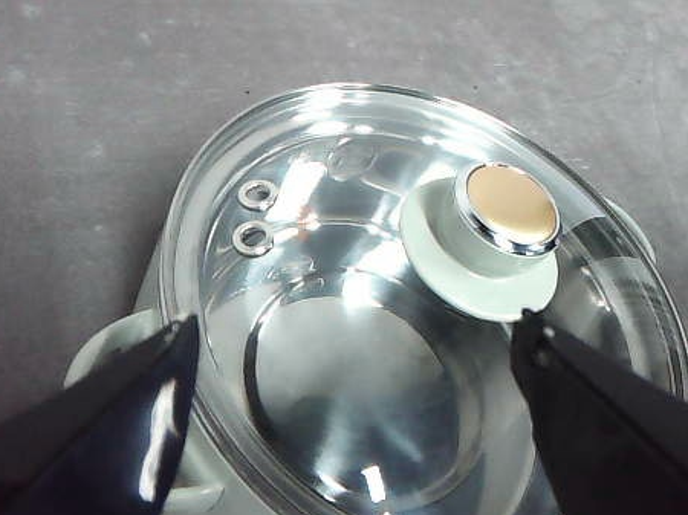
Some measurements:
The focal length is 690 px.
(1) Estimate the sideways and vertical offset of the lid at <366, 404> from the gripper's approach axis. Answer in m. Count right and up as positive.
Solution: 0.004, -0.172
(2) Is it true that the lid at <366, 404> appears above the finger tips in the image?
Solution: no
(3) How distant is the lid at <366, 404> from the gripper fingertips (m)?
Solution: 0.268
